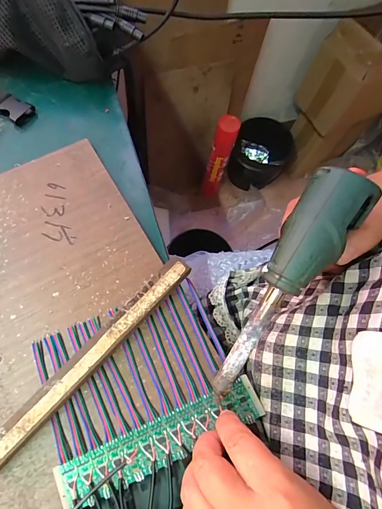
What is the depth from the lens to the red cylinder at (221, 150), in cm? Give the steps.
Opposite edges: (232, 115), (207, 196)
Physical size across the line of sight: about 29.0 cm
Size in the image = sqrt((232 - 207)^2 + (196 - 115)^2) = 85 px
Focal length: about 320 px
Depth = focal length * physical size / size in the image = 320 * 29.0 / 85 = 109.2 cm
